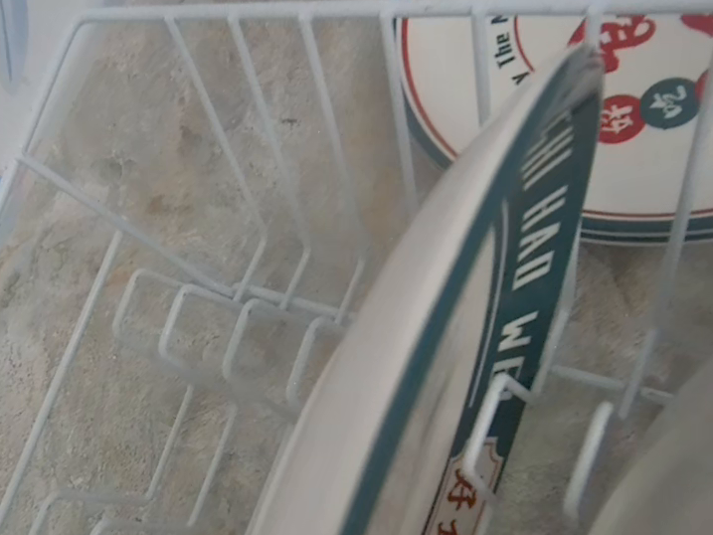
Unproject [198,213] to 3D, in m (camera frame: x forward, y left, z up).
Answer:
(0.342, 0.083, 0.025)

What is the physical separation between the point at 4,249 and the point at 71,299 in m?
0.07

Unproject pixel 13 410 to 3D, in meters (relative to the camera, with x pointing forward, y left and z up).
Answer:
(0.335, 0.190, -0.073)

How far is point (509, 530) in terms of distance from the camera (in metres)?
0.24

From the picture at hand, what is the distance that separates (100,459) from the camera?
1.000 feet

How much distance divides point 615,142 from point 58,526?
284 millimetres

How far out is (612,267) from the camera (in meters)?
0.27

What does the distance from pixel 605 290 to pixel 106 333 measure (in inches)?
8.92

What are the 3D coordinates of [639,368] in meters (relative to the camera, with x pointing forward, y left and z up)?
(0.245, -0.089, -0.033)

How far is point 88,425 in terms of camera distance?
314 millimetres

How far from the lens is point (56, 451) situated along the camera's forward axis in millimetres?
315

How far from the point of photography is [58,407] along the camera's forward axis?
325 mm

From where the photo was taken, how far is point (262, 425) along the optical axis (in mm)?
285

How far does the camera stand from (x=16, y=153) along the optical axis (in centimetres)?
41.7

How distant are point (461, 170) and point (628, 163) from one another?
0.638ft

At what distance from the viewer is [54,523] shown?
29.9cm
